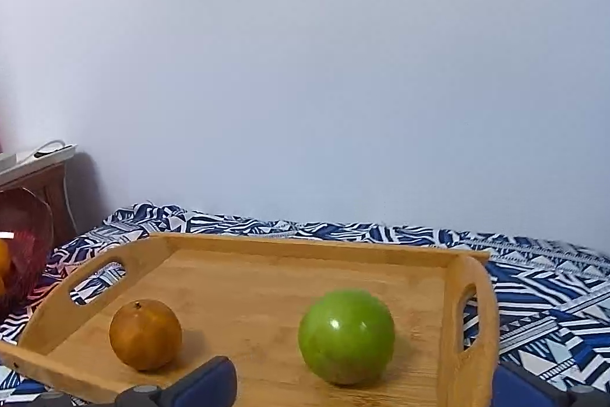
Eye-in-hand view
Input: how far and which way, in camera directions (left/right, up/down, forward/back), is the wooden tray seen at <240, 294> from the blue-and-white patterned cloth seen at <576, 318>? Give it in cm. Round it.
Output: Left by 30 centimeters, up by 2 centimeters and forward by 2 centimeters
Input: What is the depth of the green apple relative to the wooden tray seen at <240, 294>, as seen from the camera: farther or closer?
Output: Closer
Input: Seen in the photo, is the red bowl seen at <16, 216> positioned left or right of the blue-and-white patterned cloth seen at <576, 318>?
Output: Left
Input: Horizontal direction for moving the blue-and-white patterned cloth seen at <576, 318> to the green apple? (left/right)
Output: Left
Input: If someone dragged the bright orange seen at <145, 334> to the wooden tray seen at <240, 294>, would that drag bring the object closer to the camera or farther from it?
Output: Farther
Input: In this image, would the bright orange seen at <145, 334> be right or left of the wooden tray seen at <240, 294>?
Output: Left
